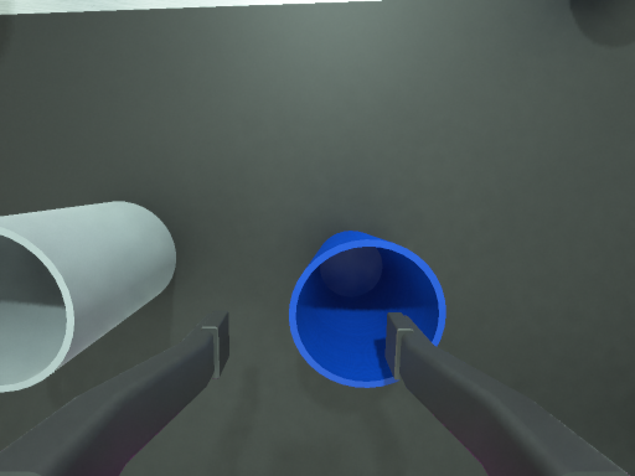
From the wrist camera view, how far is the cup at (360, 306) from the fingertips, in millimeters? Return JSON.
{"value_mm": 79}

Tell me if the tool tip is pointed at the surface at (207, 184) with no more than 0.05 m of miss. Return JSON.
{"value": false}

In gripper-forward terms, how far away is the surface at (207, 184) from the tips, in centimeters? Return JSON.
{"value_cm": 9.1}

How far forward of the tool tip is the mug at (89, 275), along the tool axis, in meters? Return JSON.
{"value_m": 0.007}

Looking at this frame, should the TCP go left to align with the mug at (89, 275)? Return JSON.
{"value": true}

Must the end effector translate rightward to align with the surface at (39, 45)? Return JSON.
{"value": false}

